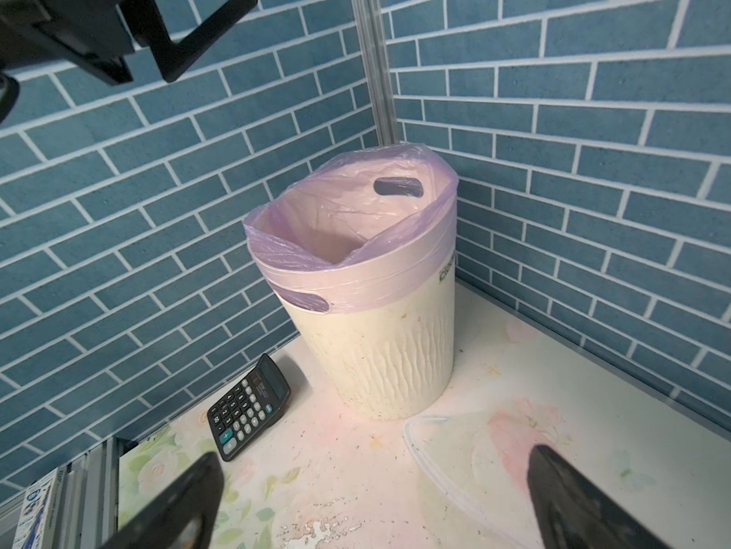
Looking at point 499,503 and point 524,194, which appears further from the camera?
point 524,194

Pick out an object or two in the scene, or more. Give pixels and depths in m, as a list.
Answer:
- black calculator (251,406): 0.539 m
- bin (376,341): 0.358 m

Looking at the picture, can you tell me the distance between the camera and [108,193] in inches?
17.80

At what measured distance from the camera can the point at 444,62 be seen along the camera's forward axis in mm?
492

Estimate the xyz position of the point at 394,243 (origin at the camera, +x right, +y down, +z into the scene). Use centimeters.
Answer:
(2.8, -2.6, 29.3)

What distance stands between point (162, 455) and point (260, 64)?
0.633 metres

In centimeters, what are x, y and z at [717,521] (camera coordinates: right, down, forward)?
(38.1, 25.0, 31.3)

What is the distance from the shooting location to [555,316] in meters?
0.539

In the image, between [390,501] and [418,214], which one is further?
[390,501]

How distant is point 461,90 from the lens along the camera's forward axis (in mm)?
490

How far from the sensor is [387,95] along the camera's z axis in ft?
2.039

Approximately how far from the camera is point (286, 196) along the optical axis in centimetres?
46.6

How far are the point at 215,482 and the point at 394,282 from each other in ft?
0.785

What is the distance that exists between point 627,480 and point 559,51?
0.481 meters

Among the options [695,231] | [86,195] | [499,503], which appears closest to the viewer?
[695,231]

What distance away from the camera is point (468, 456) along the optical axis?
0.419 meters

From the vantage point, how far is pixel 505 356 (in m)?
0.523
